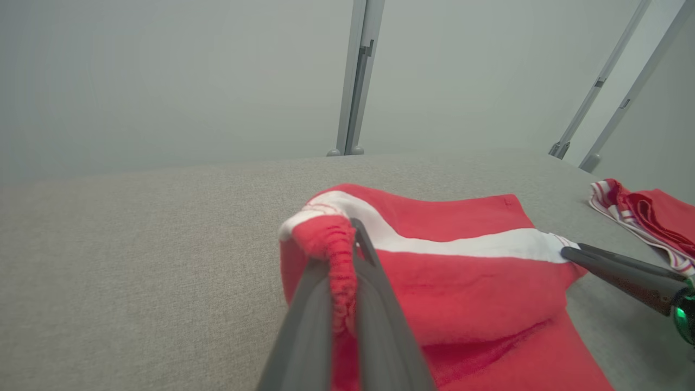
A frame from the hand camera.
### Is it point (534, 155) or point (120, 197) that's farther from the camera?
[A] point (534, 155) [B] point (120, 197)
A

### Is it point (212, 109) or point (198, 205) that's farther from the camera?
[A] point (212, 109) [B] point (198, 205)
A

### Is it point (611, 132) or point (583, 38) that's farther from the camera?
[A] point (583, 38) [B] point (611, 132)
B

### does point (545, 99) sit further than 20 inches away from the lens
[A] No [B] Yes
B

